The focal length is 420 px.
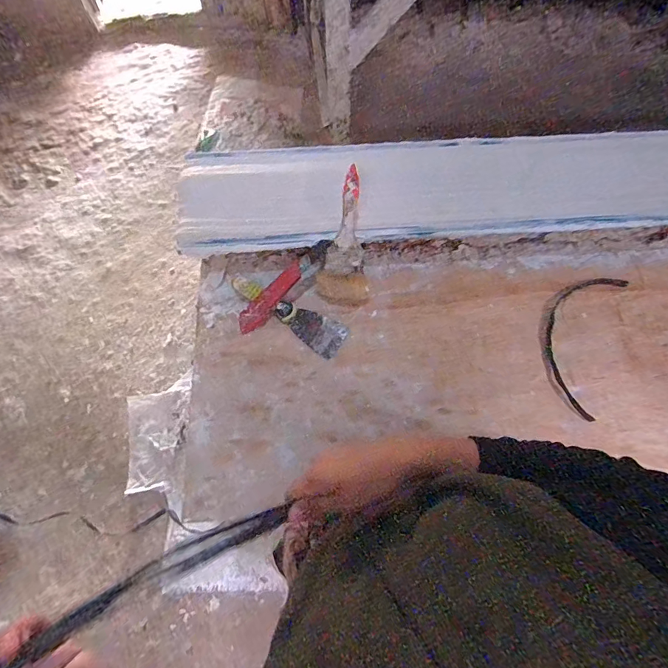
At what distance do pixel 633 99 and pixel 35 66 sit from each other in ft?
9.09

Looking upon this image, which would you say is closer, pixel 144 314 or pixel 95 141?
pixel 144 314

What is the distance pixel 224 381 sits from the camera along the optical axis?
0.62m

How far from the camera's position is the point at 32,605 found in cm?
124.8

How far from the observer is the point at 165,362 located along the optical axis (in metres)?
1.47

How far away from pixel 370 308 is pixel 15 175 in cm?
188.8

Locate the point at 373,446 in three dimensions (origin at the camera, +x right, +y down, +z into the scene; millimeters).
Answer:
(54, 155, 583)

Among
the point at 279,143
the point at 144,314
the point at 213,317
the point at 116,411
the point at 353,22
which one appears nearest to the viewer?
the point at 213,317

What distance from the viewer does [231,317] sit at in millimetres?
668

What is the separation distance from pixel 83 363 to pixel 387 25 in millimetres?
1482

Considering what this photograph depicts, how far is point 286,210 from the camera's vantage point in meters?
0.66

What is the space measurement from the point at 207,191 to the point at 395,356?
0.39 meters

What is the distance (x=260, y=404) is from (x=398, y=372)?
0.680ft

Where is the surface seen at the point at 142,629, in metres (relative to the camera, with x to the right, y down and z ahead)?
(-0.534, 0.822, 1.189)

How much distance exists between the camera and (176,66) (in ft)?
6.59

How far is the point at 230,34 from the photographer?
6.729ft

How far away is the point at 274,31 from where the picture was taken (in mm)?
1932

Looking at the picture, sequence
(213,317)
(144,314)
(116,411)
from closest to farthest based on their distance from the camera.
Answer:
(213,317) < (116,411) < (144,314)

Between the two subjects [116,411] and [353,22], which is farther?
[116,411]

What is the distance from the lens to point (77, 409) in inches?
56.24

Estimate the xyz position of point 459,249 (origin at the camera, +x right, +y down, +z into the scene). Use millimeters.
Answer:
(211, -142, 702)

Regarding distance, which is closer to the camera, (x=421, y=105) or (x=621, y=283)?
(x=621, y=283)

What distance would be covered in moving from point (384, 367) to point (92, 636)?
3.768 feet
